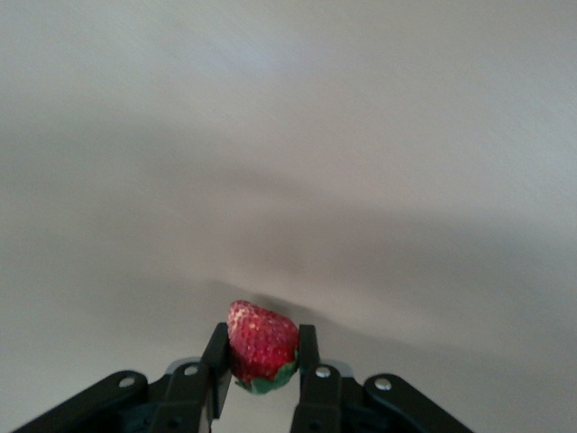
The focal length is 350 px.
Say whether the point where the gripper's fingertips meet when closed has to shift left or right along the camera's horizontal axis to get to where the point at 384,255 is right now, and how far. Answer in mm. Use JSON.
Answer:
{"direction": "right", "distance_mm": 54}

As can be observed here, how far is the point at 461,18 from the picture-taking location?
0.137 meters

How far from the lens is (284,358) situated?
133 millimetres

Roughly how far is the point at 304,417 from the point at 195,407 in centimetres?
3.0

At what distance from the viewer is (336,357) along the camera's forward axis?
176mm

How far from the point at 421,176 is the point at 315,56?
0.225ft

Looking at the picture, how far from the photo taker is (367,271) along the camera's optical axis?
165 millimetres

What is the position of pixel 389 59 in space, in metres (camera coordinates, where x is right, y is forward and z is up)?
(0.041, 0.143, 0.065)

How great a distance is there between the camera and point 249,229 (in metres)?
0.166

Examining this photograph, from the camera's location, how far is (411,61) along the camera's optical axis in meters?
0.143

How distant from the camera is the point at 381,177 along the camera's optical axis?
0.507 ft

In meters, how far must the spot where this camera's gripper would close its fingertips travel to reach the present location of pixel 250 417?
0.057

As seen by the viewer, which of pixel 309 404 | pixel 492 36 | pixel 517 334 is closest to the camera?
pixel 309 404

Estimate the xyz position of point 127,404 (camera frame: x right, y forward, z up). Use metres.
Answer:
(-0.048, 0.102, -0.055)

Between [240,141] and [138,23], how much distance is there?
0.066m

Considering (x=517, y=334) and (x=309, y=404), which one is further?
(x=517, y=334)

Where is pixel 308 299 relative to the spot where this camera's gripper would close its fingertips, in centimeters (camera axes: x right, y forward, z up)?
(2.0, 0.7, 2.0)

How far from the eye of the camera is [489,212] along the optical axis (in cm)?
15.3

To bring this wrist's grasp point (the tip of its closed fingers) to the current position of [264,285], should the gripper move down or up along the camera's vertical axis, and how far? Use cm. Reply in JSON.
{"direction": "up", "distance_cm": 2.7}

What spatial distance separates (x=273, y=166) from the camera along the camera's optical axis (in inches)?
6.21

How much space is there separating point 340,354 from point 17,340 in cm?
17.7

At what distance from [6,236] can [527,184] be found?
0.251 meters

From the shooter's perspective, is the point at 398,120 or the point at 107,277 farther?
the point at 107,277

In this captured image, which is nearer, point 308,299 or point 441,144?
point 441,144

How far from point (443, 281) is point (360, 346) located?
2.03 inches

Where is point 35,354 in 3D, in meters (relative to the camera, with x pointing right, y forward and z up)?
(-0.142, 0.192, -0.076)

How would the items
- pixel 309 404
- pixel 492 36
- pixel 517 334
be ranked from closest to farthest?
pixel 309 404 → pixel 492 36 → pixel 517 334
